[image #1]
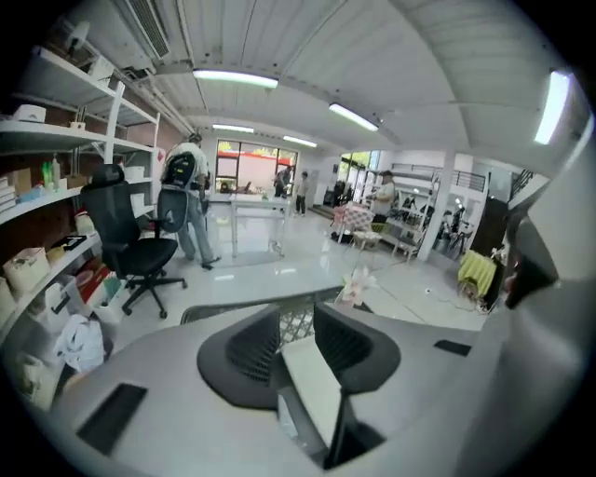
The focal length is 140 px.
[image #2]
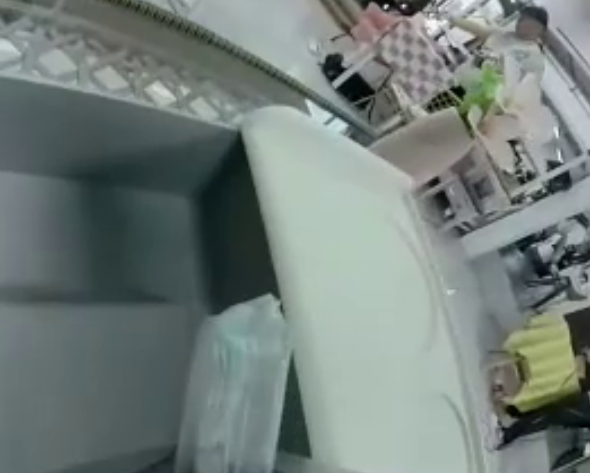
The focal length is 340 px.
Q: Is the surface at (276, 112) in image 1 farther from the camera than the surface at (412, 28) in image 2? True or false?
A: true
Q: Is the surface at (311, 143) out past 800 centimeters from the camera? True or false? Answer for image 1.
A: false
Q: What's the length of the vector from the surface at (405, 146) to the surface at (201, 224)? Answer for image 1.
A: 518 centimeters
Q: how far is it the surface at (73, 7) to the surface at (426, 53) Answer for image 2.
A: 272 centimeters
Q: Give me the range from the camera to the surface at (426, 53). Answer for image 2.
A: 241 centimeters
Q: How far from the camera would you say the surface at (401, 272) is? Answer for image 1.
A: 205 centimeters
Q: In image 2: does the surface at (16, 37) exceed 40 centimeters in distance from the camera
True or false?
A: false
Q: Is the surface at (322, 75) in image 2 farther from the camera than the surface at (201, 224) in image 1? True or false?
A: true
